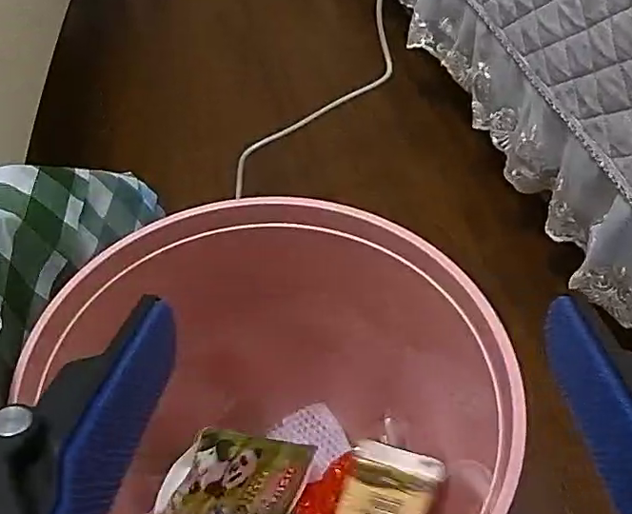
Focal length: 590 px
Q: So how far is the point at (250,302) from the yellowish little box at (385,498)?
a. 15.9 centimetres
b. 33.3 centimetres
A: a
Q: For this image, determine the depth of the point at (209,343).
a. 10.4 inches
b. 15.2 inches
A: b
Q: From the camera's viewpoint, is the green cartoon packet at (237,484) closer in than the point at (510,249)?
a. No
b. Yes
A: b
